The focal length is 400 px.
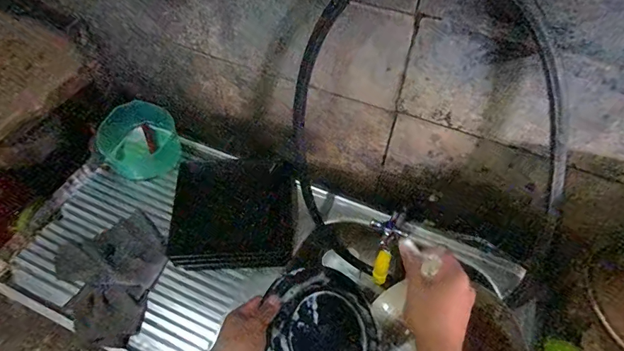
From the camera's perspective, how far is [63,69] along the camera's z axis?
2.155 feet

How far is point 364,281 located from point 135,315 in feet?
1.36

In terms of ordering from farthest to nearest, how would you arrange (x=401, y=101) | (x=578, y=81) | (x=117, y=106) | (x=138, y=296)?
(x=117, y=106) > (x=138, y=296) > (x=401, y=101) > (x=578, y=81)

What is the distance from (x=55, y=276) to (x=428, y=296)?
587mm

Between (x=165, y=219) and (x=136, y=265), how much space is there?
0.295 ft

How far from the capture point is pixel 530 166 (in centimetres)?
52.1

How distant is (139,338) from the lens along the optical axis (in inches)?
24.65

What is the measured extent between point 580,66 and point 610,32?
4.0cm

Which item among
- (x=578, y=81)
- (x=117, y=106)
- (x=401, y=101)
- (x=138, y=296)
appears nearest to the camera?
(x=578, y=81)

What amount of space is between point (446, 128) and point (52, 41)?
2.001 ft

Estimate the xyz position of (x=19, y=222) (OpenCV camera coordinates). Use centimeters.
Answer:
(-54.5, 8.8, 74.1)

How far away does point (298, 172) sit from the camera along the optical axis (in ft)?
2.35

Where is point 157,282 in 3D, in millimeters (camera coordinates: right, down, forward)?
(-256, 178, 660)

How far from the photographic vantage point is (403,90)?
52.4cm

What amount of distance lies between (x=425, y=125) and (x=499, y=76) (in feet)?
0.41

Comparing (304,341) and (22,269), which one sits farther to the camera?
(22,269)

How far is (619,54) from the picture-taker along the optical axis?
0.38 metres

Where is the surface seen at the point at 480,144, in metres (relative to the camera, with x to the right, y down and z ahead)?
(0.228, -0.042, 0.541)

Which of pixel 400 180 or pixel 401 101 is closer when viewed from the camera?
pixel 401 101

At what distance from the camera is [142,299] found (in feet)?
2.12

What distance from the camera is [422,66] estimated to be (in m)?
0.48

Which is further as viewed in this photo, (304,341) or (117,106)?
(117,106)

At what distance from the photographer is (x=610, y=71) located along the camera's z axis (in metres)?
0.39
